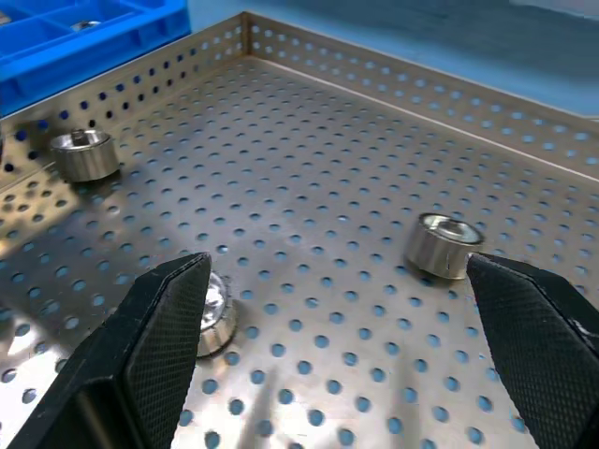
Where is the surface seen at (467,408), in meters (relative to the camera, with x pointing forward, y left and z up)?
(0.162, -0.077, -0.081)

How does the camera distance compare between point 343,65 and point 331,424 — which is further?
point 343,65

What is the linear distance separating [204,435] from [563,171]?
30.2 cm

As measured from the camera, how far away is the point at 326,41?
319mm

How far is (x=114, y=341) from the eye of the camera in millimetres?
60

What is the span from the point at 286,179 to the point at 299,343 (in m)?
0.118

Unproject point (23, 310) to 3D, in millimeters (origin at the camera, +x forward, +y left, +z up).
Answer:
(182, 138, -41)

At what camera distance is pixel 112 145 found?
0.799 feet

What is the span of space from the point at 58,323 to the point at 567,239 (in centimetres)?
29.9

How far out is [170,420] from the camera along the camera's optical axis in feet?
0.234

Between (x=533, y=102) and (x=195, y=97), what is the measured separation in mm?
269

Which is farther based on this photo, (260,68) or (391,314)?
(260,68)

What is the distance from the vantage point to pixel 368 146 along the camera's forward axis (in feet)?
0.929

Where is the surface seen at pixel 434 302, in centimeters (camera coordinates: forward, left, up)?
(19.7, -7.5, -4.0)

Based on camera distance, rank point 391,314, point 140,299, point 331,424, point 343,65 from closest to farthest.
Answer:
point 140,299, point 331,424, point 391,314, point 343,65

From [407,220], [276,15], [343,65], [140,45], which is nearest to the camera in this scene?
[407,220]

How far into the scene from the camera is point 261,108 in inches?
12.22

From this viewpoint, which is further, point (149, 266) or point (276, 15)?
point (276, 15)

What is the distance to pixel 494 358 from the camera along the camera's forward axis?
8.7 cm

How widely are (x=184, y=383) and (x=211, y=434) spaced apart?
87 millimetres

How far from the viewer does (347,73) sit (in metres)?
0.328

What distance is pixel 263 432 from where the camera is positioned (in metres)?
0.151

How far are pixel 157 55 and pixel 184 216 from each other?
0.486ft
